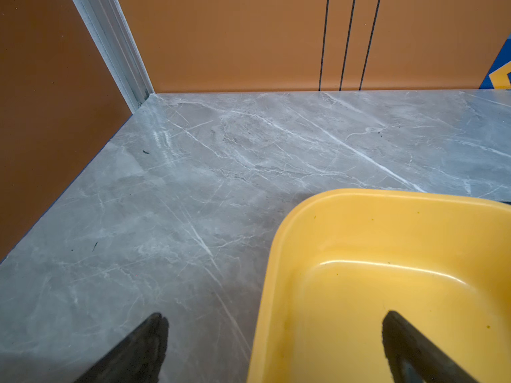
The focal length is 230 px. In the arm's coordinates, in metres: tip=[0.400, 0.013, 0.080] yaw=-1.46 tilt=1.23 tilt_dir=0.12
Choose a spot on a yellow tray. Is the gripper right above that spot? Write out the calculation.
Yellow tray: pixel (395, 205)
Where the gripper would land: (272, 327)
Offset right in the picture ≈ 0.077 m
Offset up in the picture ≈ 0.064 m
Picture right, in the arm's axes = (cos(yaw), sin(yaw)) = (cos(-1.46), sin(-1.46)) = (0.111, -0.994)
Picture up, in the arm's axes = (-sin(yaw), cos(yaw)) = (0.994, 0.111)
Move = offset right × picture right + offset up × picture up = 0.077 × (0.111, -0.994) + 0.064 × (0.994, 0.111) = (0.072, -0.069) m
Target = tip + move = (0.400, 0.013) + (0.072, -0.069) = (0.472, -0.056) m
Distance to move = √(0.072² + (-0.069)²) = 0.100 m
Lined up (within 0.02 m)? 0.100 ≥ 0.02, so no
